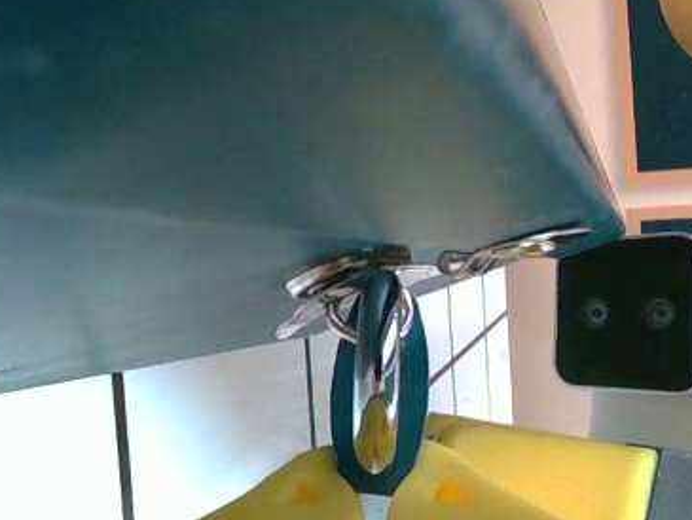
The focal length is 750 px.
distance camera to the spot at <600, 304>: 20.6 centimeters
the spot at <105, 414> depth from viewpoint: 16.6 centimeters
deeper of the spot at <292, 16> and the spot at <586, 8>: the spot at <586, 8>
depth of the spot at <74, 412>: 15.8 centimeters
depth reading for the spot at <355, 353>: 9.2 centimeters
